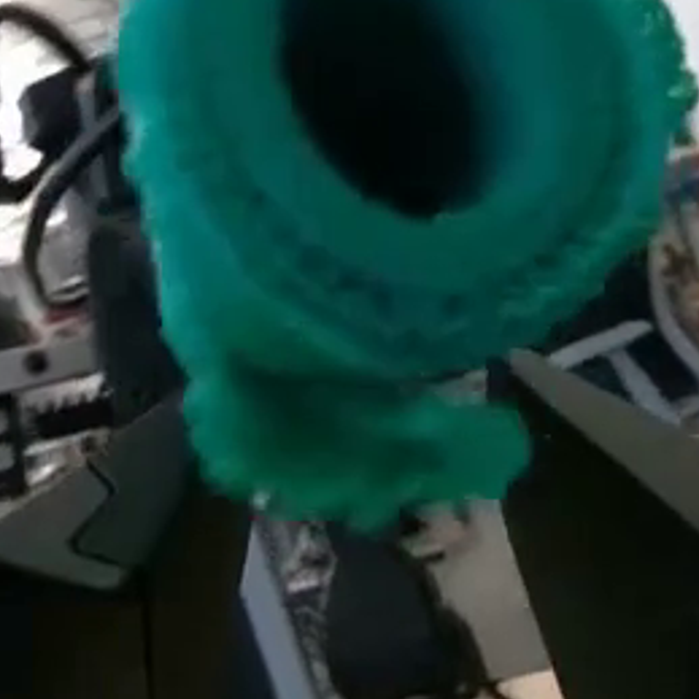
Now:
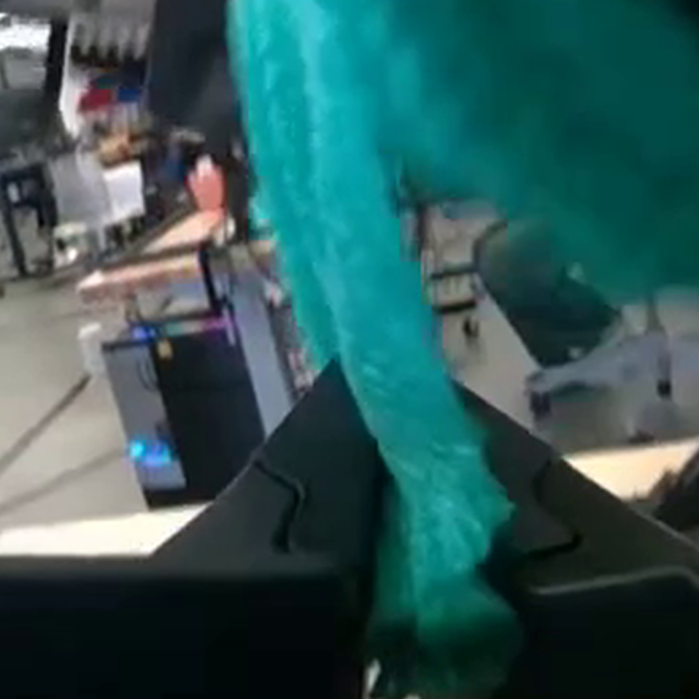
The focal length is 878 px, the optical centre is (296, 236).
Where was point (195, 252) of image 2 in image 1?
hidden
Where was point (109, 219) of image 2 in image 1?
hidden
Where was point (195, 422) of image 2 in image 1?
hidden
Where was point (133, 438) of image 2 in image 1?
hidden
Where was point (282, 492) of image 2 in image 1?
on the gripper
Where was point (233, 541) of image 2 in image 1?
on the gripper
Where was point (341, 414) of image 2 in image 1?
on the gripper
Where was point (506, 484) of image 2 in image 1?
on the gripper
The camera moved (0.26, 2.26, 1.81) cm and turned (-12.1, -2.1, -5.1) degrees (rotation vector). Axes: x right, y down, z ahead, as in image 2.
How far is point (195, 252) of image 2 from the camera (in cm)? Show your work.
In image 1: hidden, so can't triangulate
Depth ≈ 212.8 cm
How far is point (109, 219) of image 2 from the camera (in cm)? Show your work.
In image 1: hidden, so can't triangulate
Depth ≈ 377.1 cm
